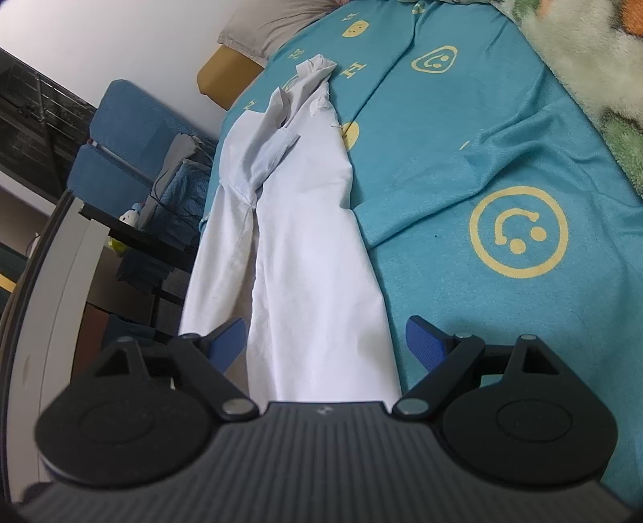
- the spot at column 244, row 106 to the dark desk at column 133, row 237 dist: 52.5 cm.
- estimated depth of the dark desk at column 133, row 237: 78.9 cm.
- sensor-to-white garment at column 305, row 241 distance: 29.5 cm.
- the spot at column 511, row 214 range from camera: 18.7 cm.
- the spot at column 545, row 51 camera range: 18.0 cm.
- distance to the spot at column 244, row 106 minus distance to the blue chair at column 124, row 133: -29.4 cm.
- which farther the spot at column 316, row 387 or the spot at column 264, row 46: The spot at column 264, row 46.
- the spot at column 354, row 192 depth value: 30.8 cm.
